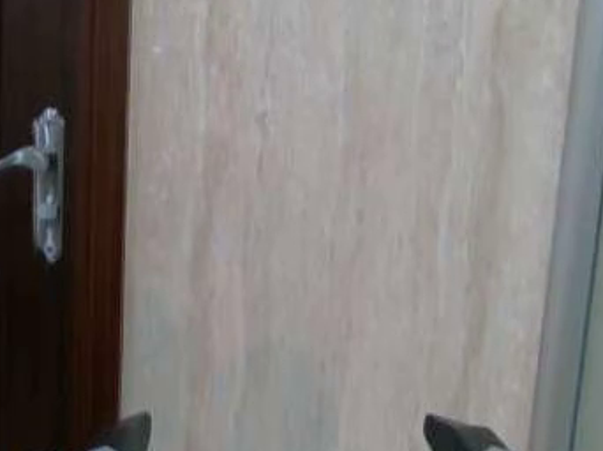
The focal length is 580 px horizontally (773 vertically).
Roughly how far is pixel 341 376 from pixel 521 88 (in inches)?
12.75

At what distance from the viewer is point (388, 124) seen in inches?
26.01

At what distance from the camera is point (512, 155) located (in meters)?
0.68

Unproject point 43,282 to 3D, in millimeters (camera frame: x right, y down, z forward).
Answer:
(-339, 56, 724)

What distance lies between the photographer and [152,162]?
636 millimetres

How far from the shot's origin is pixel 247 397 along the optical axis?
0.68 m

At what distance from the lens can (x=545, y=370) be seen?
0.71m

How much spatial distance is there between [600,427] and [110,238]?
60.1 cm

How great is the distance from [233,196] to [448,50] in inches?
10.71

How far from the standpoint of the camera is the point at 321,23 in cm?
64.1

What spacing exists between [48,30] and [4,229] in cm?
19.9

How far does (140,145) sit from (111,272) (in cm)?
11.1

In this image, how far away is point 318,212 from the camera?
2.173 feet

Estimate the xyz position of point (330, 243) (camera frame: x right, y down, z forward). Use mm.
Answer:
(32, 16, 667)

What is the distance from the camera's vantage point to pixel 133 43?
62.4cm

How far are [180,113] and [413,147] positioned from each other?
0.27m

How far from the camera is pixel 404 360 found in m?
0.69

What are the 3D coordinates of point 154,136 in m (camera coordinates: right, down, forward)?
(-0.166, -0.075, 0.634)
